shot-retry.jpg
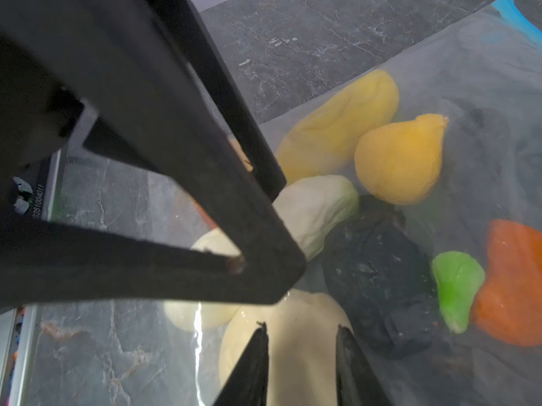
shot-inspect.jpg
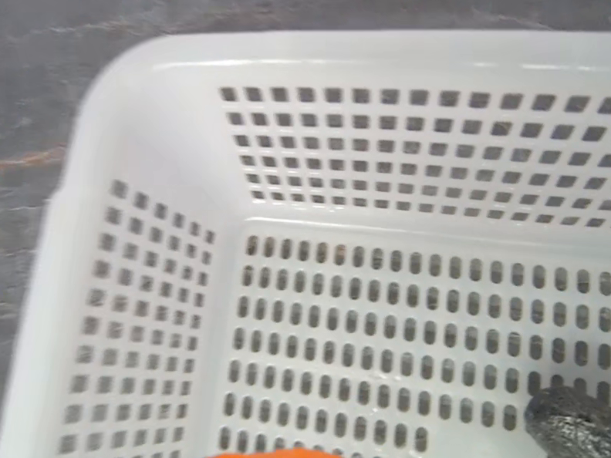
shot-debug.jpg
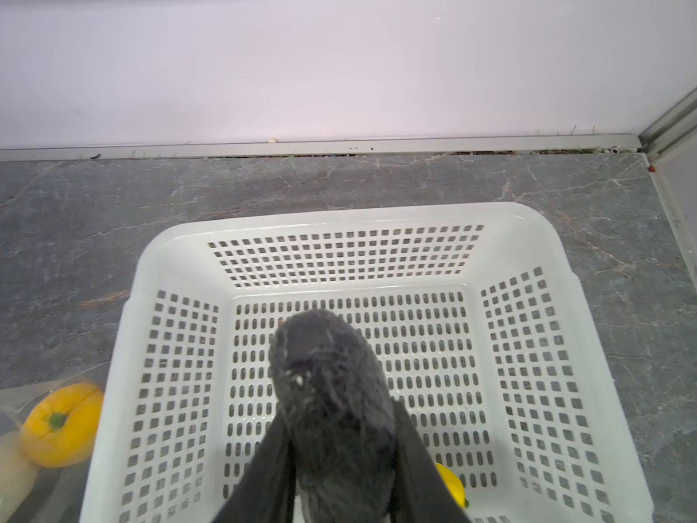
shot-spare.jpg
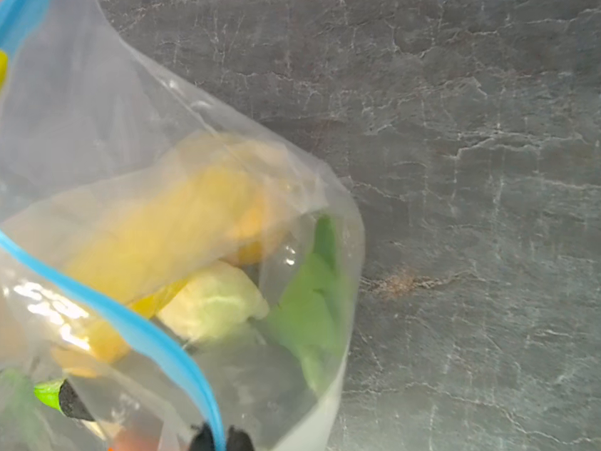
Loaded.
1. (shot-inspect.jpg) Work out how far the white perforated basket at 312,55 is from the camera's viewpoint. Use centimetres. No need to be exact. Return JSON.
{"value_cm": 19}
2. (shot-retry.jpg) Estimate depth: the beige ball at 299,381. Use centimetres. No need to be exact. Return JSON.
{"value_cm": 10}
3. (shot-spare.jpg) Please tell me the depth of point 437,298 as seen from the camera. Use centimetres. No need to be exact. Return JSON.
{"value_cm": 28}
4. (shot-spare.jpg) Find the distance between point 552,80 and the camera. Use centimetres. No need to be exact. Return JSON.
{"value_cm": 26}
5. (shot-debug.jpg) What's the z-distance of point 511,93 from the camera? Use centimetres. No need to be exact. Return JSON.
{"value_cm": 36}
